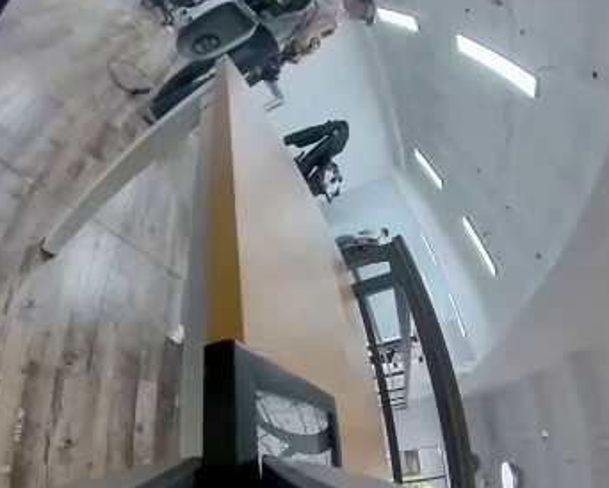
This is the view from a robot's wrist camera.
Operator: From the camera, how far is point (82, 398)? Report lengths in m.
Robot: Roughly 0.478 meters
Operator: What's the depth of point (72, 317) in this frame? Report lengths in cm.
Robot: Roughly 57.0 centimeters
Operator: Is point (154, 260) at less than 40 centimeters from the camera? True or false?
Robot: False
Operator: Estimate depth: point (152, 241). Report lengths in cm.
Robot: Roughly 107.3 centimeters
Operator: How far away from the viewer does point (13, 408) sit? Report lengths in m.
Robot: Roughly 0.295 meters
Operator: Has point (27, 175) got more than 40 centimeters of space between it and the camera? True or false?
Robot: True
